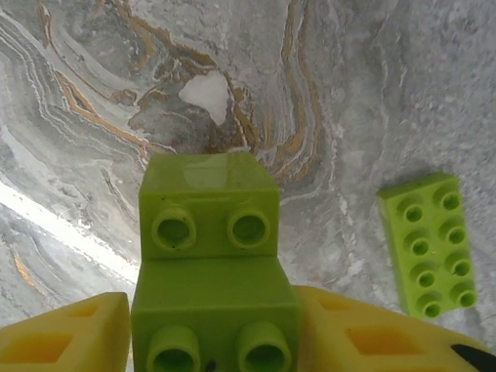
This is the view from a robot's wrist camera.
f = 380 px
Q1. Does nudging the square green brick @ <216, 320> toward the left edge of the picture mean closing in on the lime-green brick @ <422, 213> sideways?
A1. no

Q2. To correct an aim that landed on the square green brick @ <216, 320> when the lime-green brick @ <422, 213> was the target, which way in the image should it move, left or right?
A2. right

